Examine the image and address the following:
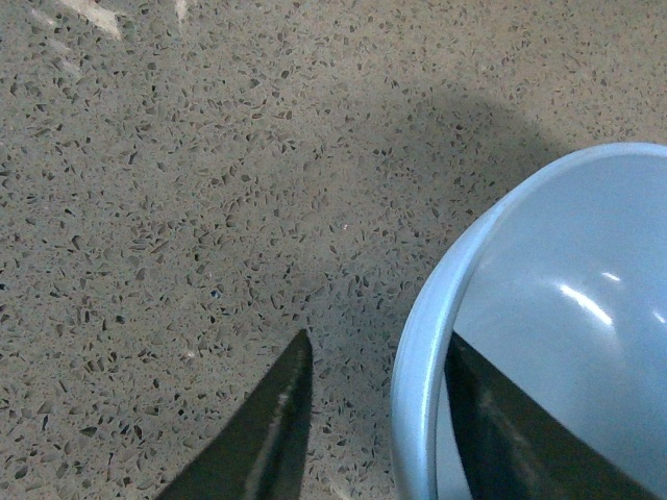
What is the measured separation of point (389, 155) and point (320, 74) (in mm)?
37

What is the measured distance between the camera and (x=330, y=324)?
129mm

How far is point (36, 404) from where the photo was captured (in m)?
0.104

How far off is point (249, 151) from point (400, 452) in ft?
0.319

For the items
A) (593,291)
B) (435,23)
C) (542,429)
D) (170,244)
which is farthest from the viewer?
(435,23)

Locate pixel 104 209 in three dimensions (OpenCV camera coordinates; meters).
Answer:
(-0.064, -0.013, 0.117)

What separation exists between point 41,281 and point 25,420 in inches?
1.37

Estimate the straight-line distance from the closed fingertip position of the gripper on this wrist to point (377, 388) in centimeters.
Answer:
3.4

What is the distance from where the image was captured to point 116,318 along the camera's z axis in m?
0.112

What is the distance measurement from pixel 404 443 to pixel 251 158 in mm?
94

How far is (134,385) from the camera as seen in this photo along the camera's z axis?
11.1 cm

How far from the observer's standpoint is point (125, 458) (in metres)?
0.107

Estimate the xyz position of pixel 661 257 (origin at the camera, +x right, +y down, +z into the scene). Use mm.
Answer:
(106, 1, 133)

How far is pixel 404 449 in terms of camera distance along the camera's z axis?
0.074 metres

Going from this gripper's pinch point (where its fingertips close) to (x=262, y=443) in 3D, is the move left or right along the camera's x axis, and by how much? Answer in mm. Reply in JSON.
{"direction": "left", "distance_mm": 20}

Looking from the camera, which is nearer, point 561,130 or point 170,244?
point 170,244

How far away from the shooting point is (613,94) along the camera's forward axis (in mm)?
184

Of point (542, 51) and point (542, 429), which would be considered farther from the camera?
point (542, 51)

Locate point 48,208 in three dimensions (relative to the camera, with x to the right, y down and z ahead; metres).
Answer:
(-0.078, -0.013, 0.113)

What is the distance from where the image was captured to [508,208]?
0.081 meters

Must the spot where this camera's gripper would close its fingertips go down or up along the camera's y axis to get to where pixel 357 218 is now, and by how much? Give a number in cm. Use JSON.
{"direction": "up", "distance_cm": 3.4}

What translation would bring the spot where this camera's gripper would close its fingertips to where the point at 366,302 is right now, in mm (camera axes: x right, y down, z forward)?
(2, -6, 32)

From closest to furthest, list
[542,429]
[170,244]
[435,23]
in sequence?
[542,429] → [170,244] → [435,23]

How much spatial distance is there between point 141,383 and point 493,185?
0.440 ft

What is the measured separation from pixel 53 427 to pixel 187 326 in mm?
40

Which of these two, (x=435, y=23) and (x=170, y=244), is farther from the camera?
(x=435, y=23)

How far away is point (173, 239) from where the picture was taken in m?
0.120
